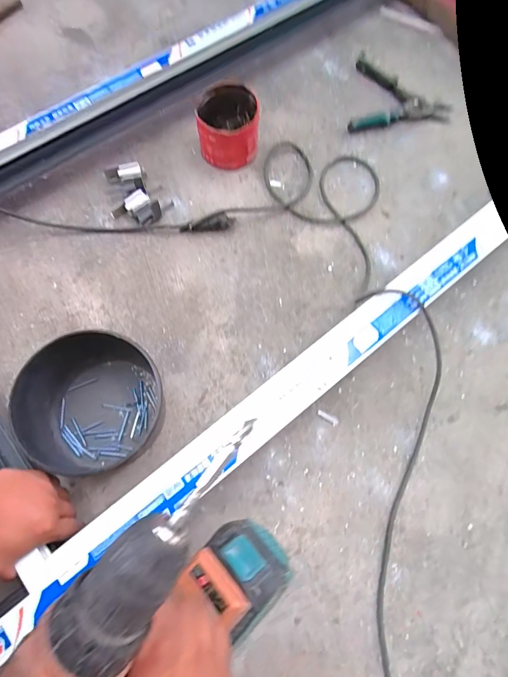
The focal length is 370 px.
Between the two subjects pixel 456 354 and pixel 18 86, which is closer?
pixel 456 354

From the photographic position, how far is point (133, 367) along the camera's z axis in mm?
576

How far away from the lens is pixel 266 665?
1.520 ft

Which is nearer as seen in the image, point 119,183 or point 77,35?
point 119,183

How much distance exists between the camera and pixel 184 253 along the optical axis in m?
0.65

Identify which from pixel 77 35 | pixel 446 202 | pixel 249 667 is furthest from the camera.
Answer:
pixel 77 35

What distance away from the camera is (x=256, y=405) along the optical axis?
472mm

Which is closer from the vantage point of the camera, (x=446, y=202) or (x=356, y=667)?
(x=356, y=667)

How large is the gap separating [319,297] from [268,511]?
0.35 m

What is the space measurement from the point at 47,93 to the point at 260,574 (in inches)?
37.92

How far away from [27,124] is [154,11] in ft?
1.52

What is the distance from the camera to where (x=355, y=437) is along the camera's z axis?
1.858 ft

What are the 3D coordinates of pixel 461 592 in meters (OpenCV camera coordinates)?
(0.287, 0.352, 0.507)

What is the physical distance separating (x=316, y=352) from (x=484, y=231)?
1.081 ft

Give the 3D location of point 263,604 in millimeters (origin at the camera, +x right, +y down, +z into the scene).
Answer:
(8, 227, 309)

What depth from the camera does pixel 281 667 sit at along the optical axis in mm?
464

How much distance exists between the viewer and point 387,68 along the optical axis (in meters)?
0.78

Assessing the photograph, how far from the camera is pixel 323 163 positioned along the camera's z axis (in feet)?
2.36

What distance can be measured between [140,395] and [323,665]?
1.434 feet

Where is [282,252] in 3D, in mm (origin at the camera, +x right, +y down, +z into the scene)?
(50, -150, 660)

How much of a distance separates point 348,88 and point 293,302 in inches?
18.95

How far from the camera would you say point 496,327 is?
0.64m

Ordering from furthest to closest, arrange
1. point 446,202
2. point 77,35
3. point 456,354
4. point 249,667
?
point 77,35 > point 446,202 > point 456,354 > point 249,667
